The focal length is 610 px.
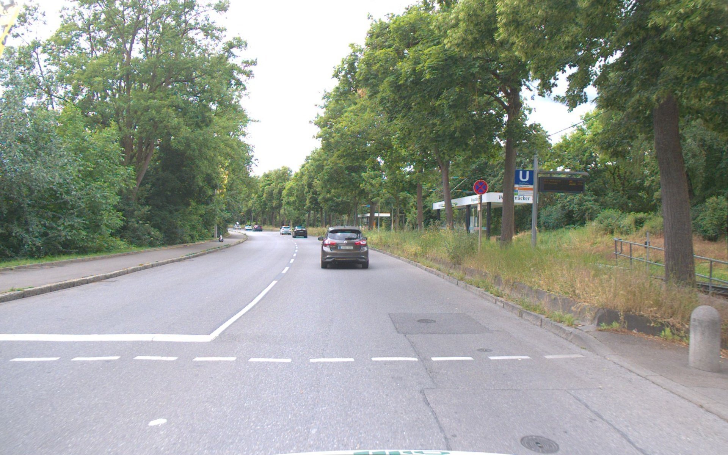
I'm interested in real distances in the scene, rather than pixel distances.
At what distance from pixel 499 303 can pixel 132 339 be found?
715cm

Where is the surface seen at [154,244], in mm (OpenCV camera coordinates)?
(-12653, 1142, 35904)

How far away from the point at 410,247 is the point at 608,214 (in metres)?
23.9

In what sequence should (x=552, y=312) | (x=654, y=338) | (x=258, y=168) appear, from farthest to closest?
(x=258, y=168) > (x=552, y=312) > (x=654, y=338)

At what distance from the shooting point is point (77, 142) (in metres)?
26.7

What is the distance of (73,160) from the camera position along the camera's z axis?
22159 mm

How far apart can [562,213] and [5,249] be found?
46.2m

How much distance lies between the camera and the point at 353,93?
18027 millimetres

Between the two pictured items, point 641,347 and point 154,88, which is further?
point 154,88

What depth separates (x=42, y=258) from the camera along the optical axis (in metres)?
23.4

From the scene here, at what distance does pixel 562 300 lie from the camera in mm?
10239

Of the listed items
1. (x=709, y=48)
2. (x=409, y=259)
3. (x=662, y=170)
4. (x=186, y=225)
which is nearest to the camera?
(x=709, y=48)

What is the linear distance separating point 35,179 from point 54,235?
13.6ft

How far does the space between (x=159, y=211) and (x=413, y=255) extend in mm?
18589

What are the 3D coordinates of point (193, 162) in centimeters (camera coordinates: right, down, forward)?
(-1046, -350, 3636)

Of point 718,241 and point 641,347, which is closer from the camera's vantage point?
point 641,347

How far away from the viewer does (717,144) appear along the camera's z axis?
3534cm

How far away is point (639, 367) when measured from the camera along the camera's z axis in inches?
264

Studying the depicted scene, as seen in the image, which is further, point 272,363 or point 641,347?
point 641,347

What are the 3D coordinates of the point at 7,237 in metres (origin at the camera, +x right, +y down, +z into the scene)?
(-13.77, 0.49, 23.24)

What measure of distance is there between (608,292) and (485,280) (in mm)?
5392

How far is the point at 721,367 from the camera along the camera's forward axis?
6702 mm

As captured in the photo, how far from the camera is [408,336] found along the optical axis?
8871 millimetres
